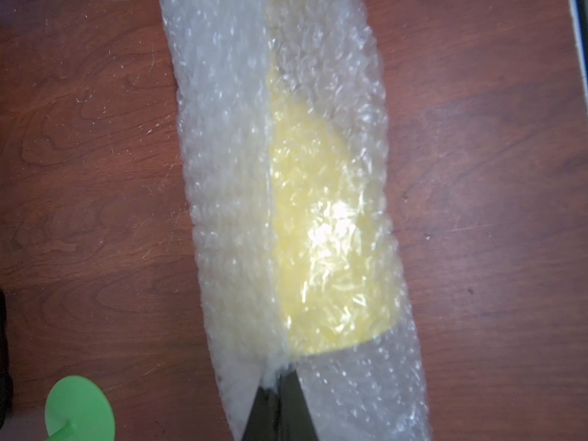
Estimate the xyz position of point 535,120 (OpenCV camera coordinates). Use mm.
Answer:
(134, -52, 144)

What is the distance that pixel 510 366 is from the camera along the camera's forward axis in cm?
14.7

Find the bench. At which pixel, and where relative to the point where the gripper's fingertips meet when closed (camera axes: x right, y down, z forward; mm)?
[86,190], offset (-170, -75, 105)

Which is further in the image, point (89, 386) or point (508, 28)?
point (89, 386)

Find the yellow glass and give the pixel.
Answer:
(330, 248)

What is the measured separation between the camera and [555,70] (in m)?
0.14

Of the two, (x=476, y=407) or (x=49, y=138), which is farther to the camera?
(x=49, y=138)

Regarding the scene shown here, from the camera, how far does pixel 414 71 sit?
154mm

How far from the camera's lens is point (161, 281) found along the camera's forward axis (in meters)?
0.19

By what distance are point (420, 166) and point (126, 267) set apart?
0.737 feet

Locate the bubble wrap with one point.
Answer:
(223, 190)

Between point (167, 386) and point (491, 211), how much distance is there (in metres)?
0.25

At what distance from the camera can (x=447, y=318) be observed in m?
0.15

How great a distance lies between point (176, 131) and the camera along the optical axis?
0.599 feet

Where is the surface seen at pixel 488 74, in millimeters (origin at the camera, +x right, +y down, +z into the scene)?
(111, -78, 148)

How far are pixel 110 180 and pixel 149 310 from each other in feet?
0.34

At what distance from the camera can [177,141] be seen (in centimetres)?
18.3

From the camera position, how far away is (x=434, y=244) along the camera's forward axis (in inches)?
6.03

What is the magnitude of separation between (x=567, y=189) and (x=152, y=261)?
268 millimetres
